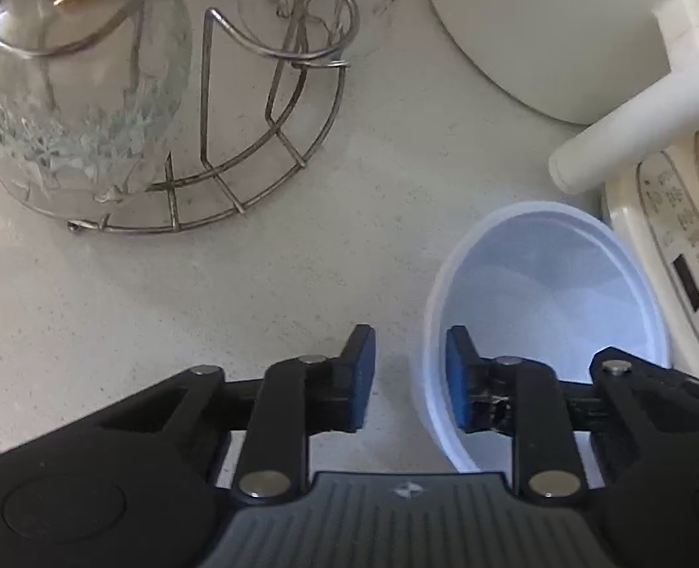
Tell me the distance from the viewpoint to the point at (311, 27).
19.7 centimeters

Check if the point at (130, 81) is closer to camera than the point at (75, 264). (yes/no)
Yes

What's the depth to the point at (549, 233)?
17.2 centimeters

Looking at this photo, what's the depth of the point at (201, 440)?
8.1 centimeters

